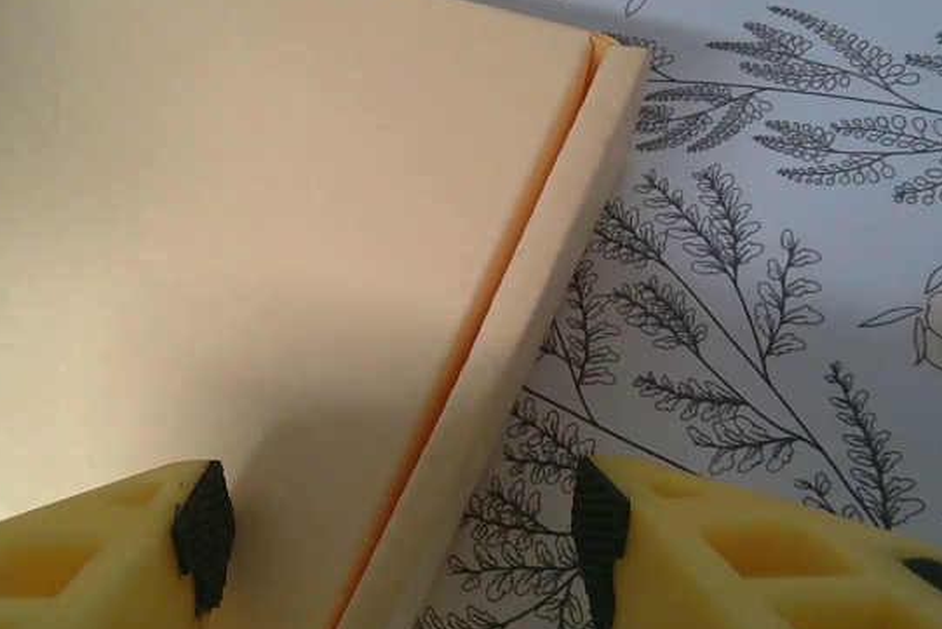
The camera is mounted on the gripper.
1. Would lining up on the pale orange paper box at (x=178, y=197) mean heading right? Yes or no?
no
2. In the wrist cam, what up/down offset separates the end effector's pointing axis from the pale orange paper box? Answer in a sentence.
For the arm to point straight at the pale orange paper box, its up/down shift in the gripper's own frame is 2.9 centimetres up.
